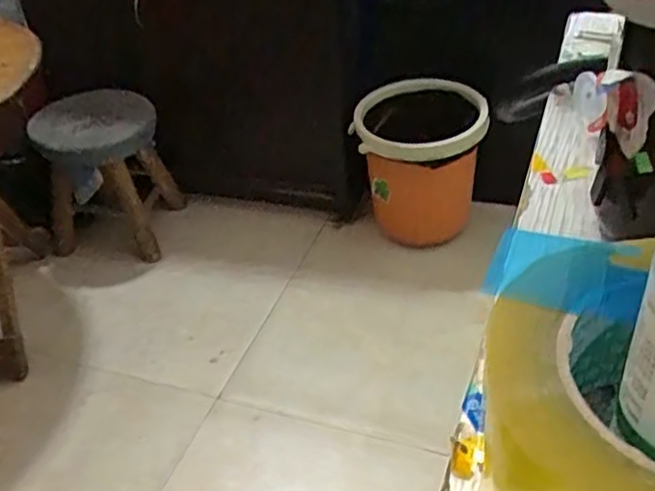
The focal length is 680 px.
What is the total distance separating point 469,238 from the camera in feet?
4.77

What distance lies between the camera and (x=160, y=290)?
1.42 metres

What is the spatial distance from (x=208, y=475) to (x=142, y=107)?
81.1cm

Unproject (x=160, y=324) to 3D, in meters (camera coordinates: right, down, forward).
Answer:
(-0.329, 0.157, 1.348)

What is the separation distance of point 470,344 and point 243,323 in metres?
0.43

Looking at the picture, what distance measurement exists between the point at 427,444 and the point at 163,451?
437 mm

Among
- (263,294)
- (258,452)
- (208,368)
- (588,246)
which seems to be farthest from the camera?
(263,294)

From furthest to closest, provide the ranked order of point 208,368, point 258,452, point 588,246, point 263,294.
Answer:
point 263,294 → point 208,368 → point 258,452 → point 588,246

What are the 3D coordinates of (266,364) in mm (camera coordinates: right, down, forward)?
(-112, 218, 1252)

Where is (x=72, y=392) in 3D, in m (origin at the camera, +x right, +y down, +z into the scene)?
(-0.470, 0.271, 1.263)

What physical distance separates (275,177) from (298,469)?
2.736 ft

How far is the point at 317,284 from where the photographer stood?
141.4cm

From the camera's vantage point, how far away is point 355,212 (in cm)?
155.3

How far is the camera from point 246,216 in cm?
166.8

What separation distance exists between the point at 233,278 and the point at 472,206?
0.53 m

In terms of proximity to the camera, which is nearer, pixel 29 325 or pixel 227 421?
pixel 227 421

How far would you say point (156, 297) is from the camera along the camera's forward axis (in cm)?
140.7

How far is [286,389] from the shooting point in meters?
1.21

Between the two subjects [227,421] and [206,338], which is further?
[206,338]

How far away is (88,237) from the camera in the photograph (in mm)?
1481

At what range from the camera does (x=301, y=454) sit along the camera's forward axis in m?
1.10

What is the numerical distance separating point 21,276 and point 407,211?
2.783ft

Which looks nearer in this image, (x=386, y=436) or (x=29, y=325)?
(x=386, y=436)
